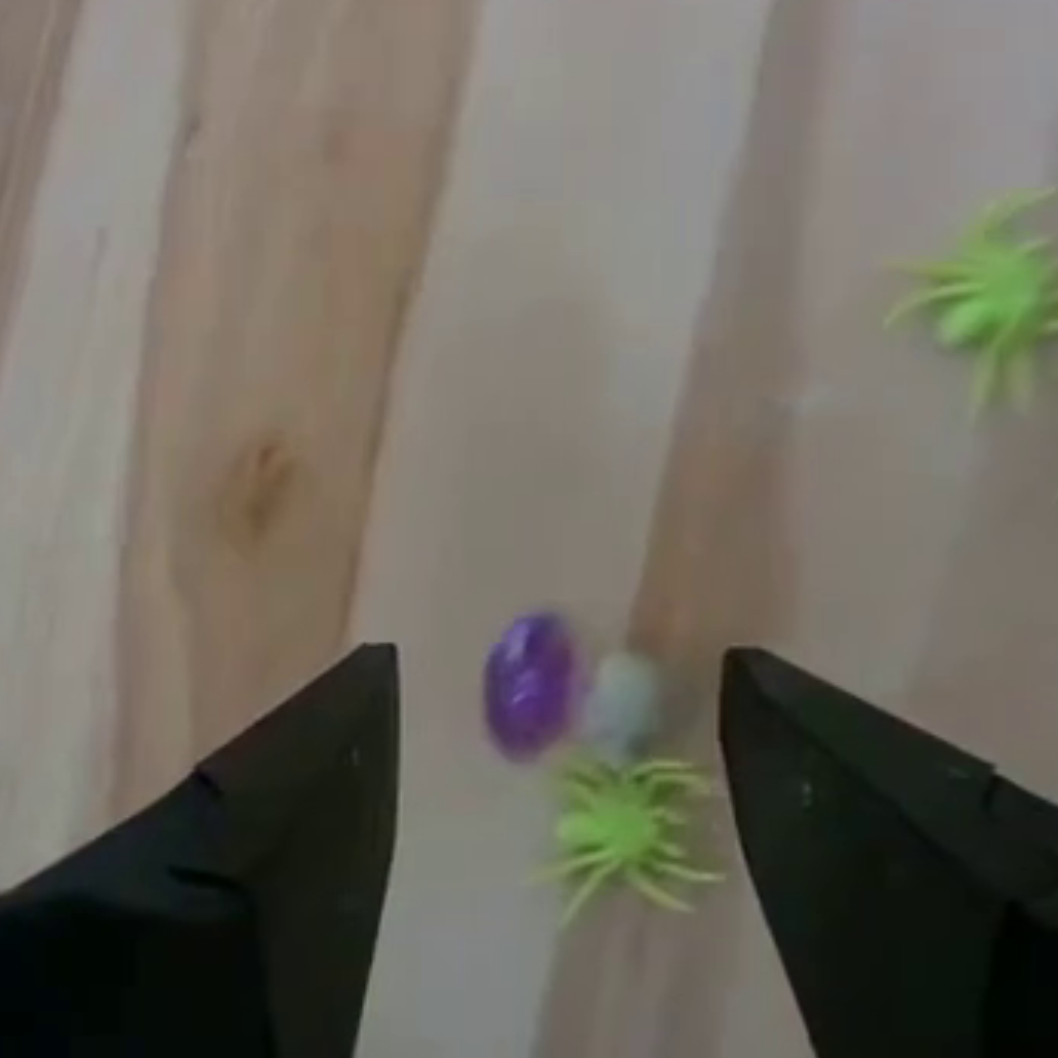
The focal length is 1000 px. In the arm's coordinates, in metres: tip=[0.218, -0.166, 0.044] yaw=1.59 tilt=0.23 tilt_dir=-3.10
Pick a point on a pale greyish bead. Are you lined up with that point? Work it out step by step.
Pale greyish bead: at (628, 699)
Spot straight below the gripper: (538, 596)
Error right in the image ≈ 0.015 m
Error up in the image ≈ -0.017 m
Image right, in the arm's axes = (cos(yaw), sin(yaw)) = (cos(1.59), sin(1.59)) = (-0.019, 1.000)
Image up, in the arm's axes = (-sin(yaw), cos(yaw)) = (-1.000, -0.019)
Move = error right * image right + error up * image up = 0.015 * (-0.019, 1.000) + (-0.017) * (-1.000, -0.019) = (0.017, 0.015) m
Goal = tip + move = (0.218, -0.166) + (0.017, 0.015) = (0.235, -0.151) m
Distance to move = sqrt(0.017^2 + 0.015^2) = 0.023 m
Lined up (within 0.02 m)? 0.023 >= 0.02, so no
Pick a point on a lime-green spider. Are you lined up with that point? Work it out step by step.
Lime-green spider: at (628, 828)
Spot straight below the gripper: (538, 596)
Error right in the image ≈ 0.015 m
Error up in the image ≈ -0.039 m
Image right, in the arm's axes = (cos(yaw), sin(yaw)) = (cos(1.59), sin(1.59)) = (-0.019, 1.000)
Image up, in the arm's axes = (-sin(yaw), cos(yaw)) = (-1.000, -0.019)
Move = error right * image right + error up * image up = 0.015 * (-0.019, 1.000) + (-0.039) * (-1.000, -0.019) = (0.039, 0.016) m
Goal = tip + move = (0.218, -0.166) + (0.039, 0.016) = (0.257, -0.150) m
Distance to move = sqrt(0.039^2 + 0.016^2) = 0.042 m
Lined up (within 0.02 m)? 0.042 >= 0.02, so no
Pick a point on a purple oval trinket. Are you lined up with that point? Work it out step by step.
Purple oval trinket: at (530, 681)
Spot straight below the gripper: (538, 596)
Error right in the image ≈ -0.001 m
Error up in the image ≈ -0.014 m
Image right, in the arm's axes = (cos(yaw), sin(yaw)) = (cos(1.59), sin(1.59)) = (-0.019, 1.000)
Image up, in the arm's axes = (-sin(yaw), cos(yaw)) = (-1.000, -0.019)
Move = error right * image right + error up * image up = -0.001 * (-0.019, 1.000) + (-0.014) * (-1.000, -0.019) = (0.014, -0.001) m
Goal = tip + move = (0.218, -0.166) + (0.014, -0.001) = (0.232, -0.167) m
Distance to move = sqrt(0.014^2 + (-0.001)^2) = 0.014 m
Lined up (within 0.02 m)? 0.014 < 0.02, so yes
